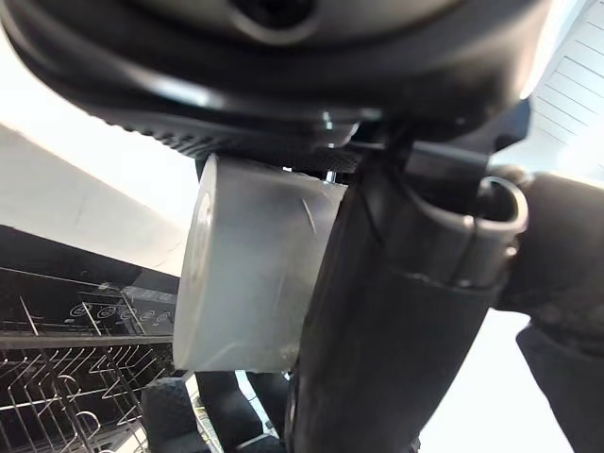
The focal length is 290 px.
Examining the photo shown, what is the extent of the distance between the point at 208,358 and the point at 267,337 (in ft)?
0.06

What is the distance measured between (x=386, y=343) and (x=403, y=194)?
3.1 centimetres

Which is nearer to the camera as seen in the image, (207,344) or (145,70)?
(145,70)

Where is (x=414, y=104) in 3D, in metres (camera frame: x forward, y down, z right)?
(0.051, -0.024, 0.018)

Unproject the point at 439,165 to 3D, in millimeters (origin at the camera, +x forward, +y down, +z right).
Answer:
(52, -13, 23)

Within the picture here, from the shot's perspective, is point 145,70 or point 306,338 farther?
point 306,338

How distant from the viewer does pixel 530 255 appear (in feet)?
0.20

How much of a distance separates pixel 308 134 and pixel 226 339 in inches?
2.42

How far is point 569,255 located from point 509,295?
0.01 metres

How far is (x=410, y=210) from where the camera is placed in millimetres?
50

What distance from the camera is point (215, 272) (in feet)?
0.25

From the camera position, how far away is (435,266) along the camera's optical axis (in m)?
0.05

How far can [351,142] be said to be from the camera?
0.06 meters

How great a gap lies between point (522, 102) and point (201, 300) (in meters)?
0.08

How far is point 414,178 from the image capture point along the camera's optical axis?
53mm

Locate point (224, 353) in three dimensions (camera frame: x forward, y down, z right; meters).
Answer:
(0.085, 0.034, -0.027)

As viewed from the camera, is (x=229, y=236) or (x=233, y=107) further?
(x=229, y=236)

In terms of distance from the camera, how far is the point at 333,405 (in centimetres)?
6.9

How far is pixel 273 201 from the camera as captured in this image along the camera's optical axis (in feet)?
0.26

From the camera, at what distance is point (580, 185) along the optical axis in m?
0.06

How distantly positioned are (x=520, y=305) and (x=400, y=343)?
2.8 centimetres
